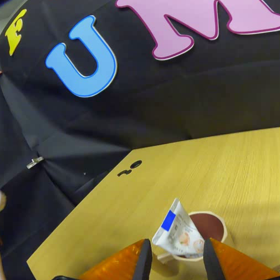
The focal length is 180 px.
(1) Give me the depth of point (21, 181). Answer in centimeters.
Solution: About 82.4cm.
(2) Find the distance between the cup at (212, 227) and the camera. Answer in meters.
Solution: Around 0.182m.
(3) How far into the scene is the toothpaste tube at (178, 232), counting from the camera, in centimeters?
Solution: Roughly 13.0cm from the viewpoint.
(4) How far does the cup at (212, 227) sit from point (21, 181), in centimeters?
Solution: I'd say 101.4cm.
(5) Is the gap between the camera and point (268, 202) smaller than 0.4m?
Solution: yes
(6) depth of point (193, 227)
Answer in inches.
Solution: It's 5.7in away.
